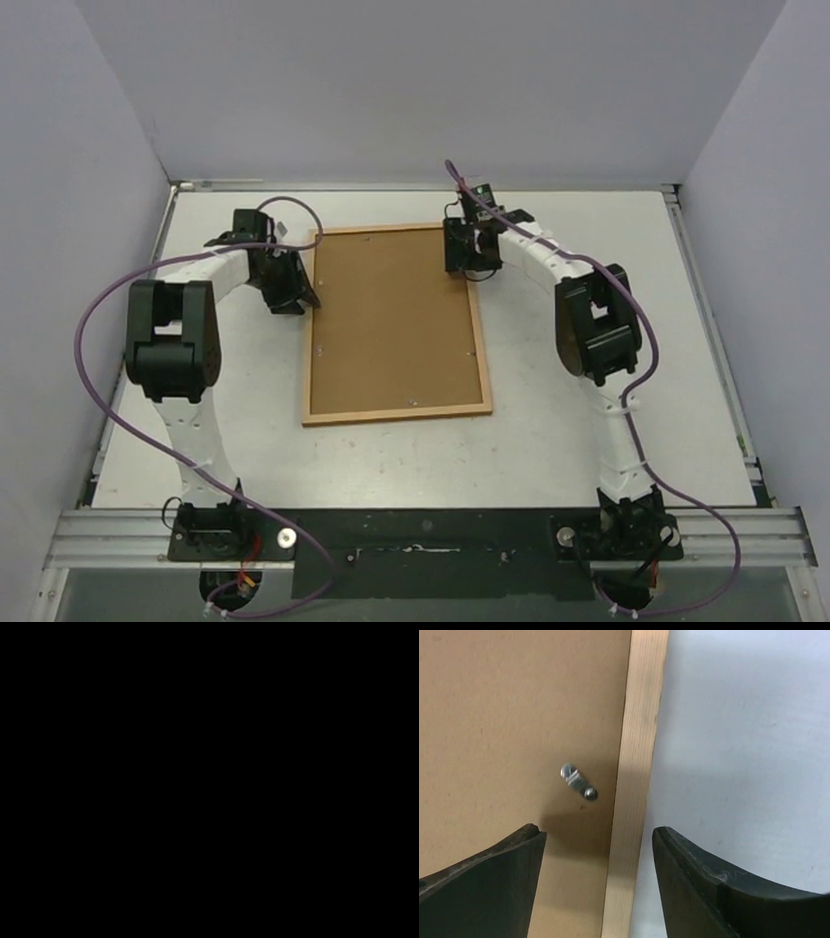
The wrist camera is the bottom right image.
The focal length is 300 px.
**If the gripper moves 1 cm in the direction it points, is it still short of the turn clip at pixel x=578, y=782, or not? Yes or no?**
yes

